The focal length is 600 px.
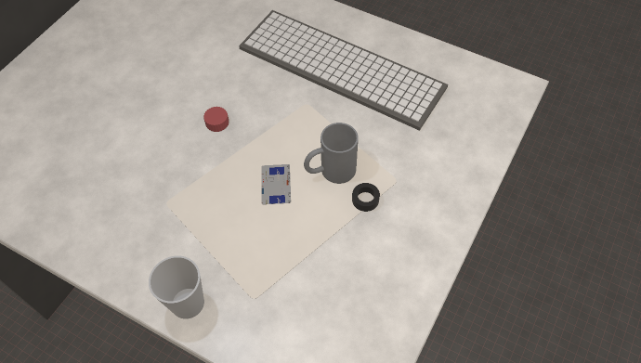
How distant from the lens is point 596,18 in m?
2.468

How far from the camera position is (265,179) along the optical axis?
1135 millimetres

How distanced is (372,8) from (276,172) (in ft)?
5.139

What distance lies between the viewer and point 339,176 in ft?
3.638

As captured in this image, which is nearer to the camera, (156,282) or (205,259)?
(156,282)

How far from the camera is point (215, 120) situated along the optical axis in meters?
1.188

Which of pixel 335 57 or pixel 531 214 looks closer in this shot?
pixel 335 57

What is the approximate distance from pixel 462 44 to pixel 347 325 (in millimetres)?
1699

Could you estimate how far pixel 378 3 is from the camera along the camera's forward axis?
2.531 metres

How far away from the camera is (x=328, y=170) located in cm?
110.2

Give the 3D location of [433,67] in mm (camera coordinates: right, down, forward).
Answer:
(240, -243, 1284)

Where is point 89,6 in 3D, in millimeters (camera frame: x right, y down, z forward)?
(-527, -399, 1398)

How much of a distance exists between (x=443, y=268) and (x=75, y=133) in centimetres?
75.6

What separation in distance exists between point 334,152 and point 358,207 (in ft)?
0.380

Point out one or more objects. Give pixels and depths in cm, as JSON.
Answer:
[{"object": "cap", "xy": [215, 119], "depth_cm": 118.9}, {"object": "card", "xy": [275, 184], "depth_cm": 112.9}, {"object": "cup", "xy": [177, 285], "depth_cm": 100.1}, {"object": "mug", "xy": [333, 161], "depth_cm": 106.9}]

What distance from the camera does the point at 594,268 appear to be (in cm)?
187.0

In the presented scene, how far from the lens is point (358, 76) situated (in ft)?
4.102
